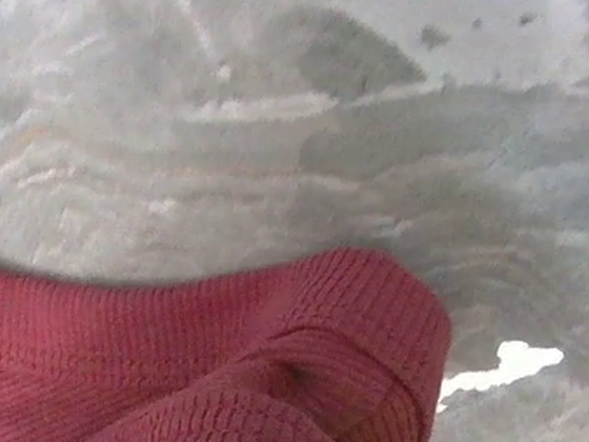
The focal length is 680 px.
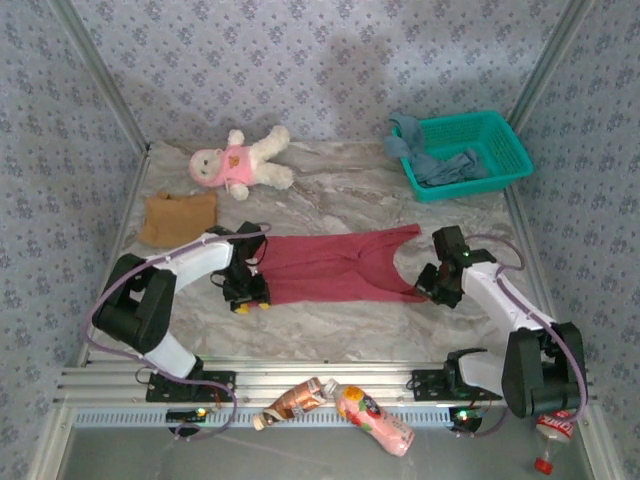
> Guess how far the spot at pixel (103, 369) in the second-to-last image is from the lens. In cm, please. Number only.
12.7
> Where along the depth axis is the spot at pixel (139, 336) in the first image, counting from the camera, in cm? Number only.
12.4
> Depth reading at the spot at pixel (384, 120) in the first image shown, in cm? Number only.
10.6
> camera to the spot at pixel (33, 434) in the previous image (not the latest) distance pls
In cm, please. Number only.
13.4
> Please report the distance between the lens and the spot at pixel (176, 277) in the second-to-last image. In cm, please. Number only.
12.1
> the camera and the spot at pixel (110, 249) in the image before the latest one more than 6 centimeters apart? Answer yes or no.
yes
